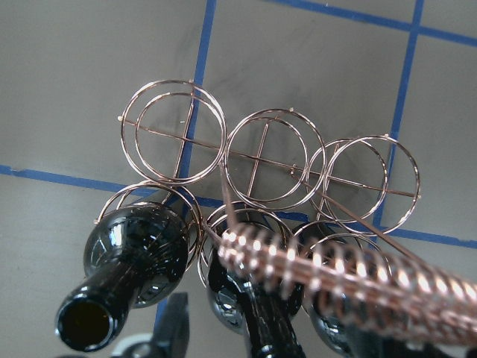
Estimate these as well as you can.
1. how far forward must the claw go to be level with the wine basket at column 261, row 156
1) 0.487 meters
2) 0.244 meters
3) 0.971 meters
2
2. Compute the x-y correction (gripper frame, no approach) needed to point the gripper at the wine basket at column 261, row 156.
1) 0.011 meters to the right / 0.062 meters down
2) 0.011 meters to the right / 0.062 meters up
2
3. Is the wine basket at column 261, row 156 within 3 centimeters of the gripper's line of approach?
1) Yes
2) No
2
